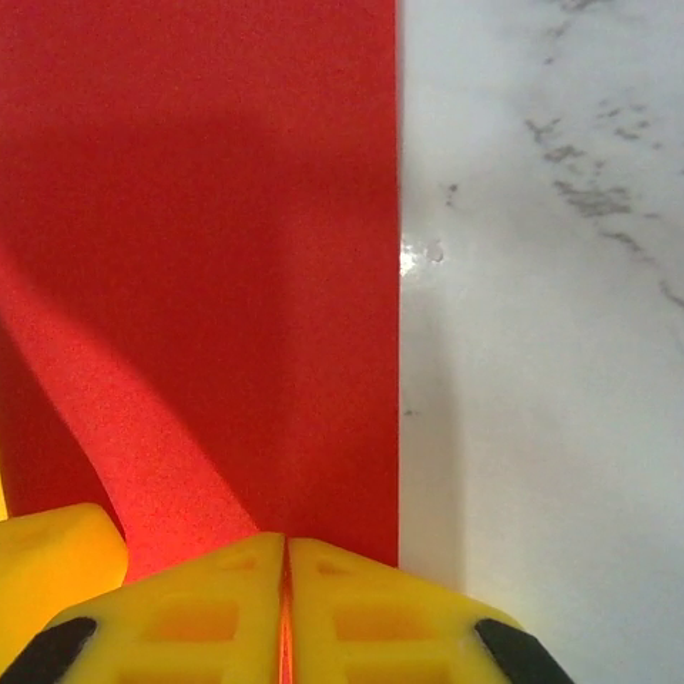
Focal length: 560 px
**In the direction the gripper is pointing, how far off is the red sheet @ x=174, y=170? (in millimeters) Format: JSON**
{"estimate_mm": 26}

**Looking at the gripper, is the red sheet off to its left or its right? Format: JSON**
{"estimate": "left"}

